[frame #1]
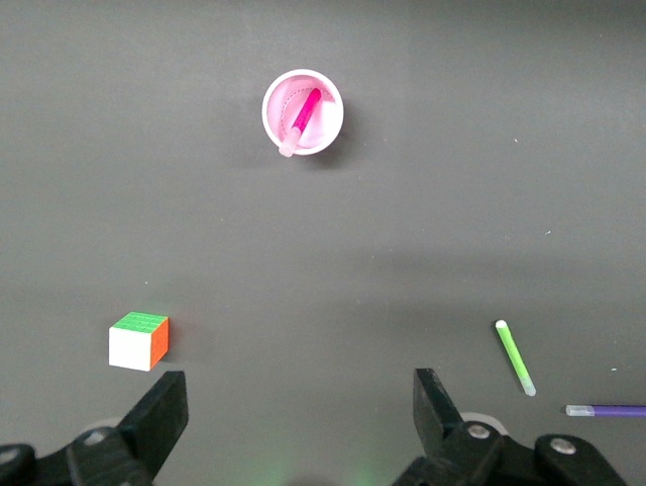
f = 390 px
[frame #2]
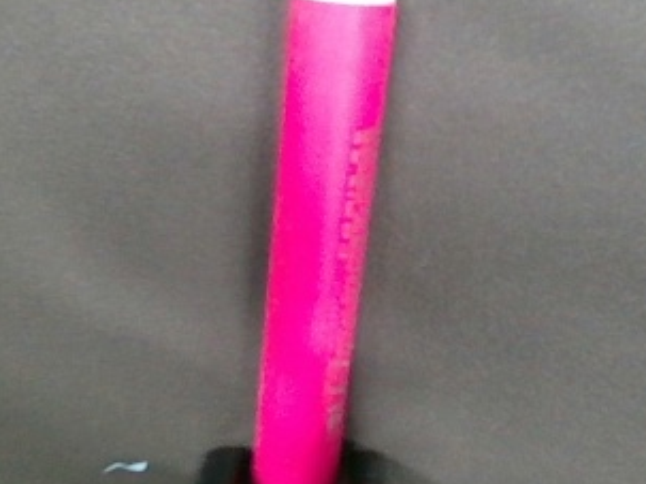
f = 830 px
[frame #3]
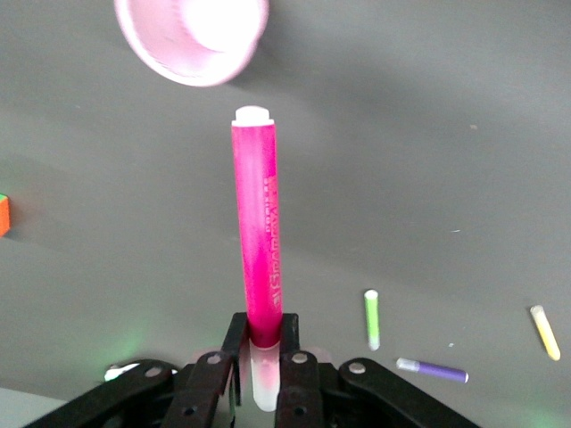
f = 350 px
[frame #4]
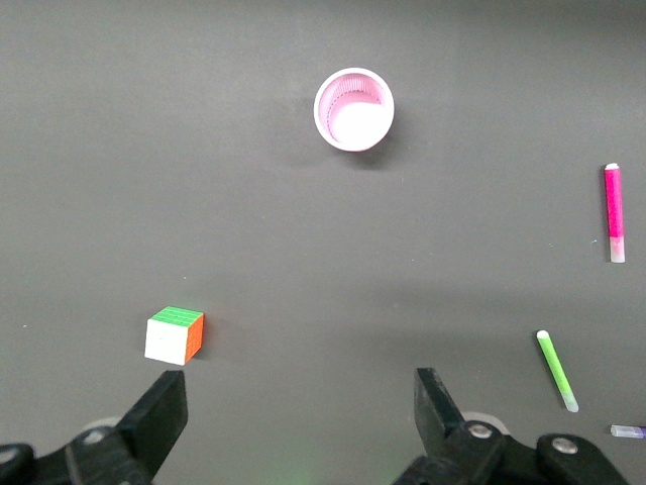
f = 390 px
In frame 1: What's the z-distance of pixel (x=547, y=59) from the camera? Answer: 19.2 inches.
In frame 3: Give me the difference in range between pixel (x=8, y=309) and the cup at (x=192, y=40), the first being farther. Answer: by 10.7 inches
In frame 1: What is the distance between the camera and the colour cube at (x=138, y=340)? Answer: 21.8 inches from the camera.
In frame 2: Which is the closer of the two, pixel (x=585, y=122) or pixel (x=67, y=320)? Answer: It's pixel (x=585, y=122).
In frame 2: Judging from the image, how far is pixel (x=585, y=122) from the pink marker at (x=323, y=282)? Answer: Somewhere around 2.0 inches.
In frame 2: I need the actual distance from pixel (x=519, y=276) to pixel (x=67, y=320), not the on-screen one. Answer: Around 3.3 inches.
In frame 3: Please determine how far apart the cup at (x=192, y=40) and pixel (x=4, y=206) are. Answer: Approximately 13.3 inches.
